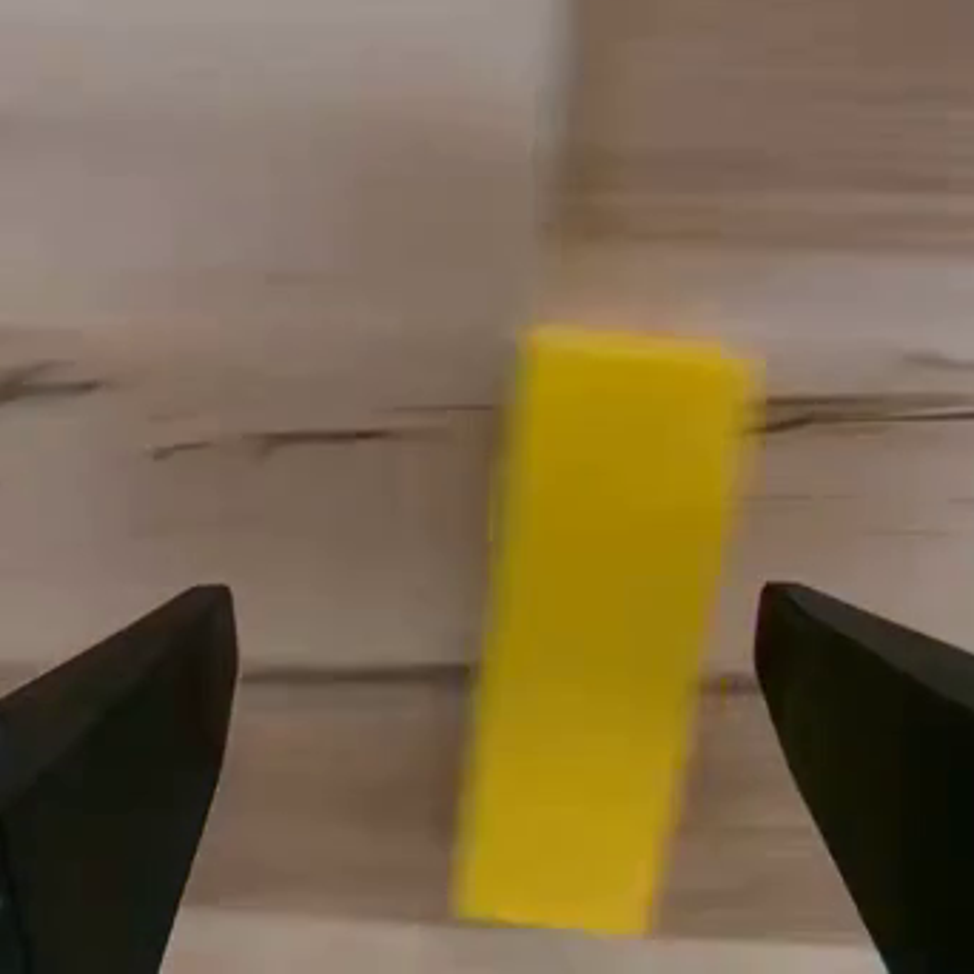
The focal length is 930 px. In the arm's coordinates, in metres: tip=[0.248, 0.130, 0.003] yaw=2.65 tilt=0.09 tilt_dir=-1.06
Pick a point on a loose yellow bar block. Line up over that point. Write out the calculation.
Loose yellow bar block: pixel (599, 633)
Going straight down, the gripper lands at: (510, 598)
Offset right in the image ≈ 0.012 m
Offset up in the image ≈ -0.005 m
Image right, in the arm's axes = (cos(yaw), sin(yaw)) = (cos(2.65), sin(2.65)) = (-0.882, 0.472)
Image up, in the arm's axes = (-sin(yaw), cos(yaw)) = (-0.472, -0.882)
Move = offset right * image right + offset up * image up = 0.012 * (-0.882, 0.472) + (-0.005) * (-0.472, -0.882) = (-0.008, 0.010) m
New position = tip + move = (0.248, 0.130) + (-0.008, 0.010) = (0.240, 0.140) m
Distance to move = sqrt((-0.008)^2 + 0.010^2) = 0.013 m
Lined up to begin with (within 0.02 m)? 0.013 < 0.02, so yes
